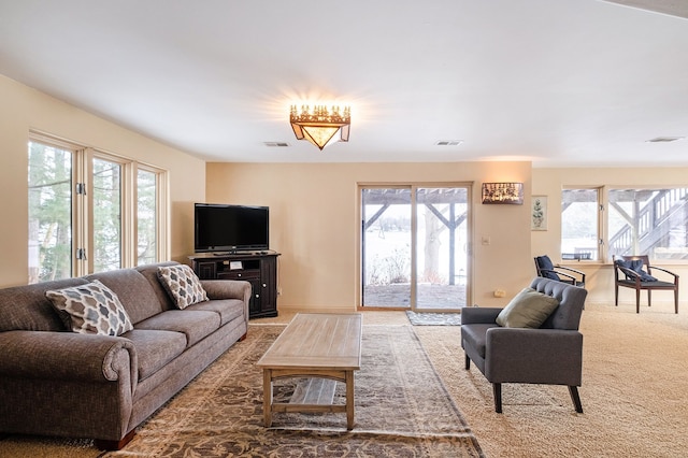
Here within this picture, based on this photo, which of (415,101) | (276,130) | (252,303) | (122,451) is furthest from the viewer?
(252,303)

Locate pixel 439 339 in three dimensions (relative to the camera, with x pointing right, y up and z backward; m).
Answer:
(1.12, -1.30, -4.16)

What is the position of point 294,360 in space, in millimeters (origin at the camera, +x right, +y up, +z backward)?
(-325, -855, -2297)

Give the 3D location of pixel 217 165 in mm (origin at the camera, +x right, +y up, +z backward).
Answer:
(-2043, 1035, -5719)

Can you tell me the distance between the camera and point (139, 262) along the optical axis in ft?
13.9

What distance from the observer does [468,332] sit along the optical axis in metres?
2.97

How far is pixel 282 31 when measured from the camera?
1885mm

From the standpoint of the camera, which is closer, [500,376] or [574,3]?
[574,3]

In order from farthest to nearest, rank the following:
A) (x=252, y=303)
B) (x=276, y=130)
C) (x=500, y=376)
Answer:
(x=252, y=303) > (x=276, y=130) > (x=500, y=376)

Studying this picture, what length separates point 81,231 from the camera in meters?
3.28

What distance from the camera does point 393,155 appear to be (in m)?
5.09

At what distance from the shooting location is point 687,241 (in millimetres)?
6262

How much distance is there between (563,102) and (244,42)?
2.57m

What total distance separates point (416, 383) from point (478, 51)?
2498mm

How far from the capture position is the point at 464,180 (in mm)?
5566

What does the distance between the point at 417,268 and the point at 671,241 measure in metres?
4.69

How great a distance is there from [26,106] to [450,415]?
12.6ft

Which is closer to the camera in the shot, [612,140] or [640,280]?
[612,140]

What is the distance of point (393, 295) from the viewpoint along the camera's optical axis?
5781mm

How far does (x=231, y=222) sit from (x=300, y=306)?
68.6 inches

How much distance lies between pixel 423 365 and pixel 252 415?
1654 mm

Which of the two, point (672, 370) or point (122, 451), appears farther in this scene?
point (672, 370)

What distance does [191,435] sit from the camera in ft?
7.22
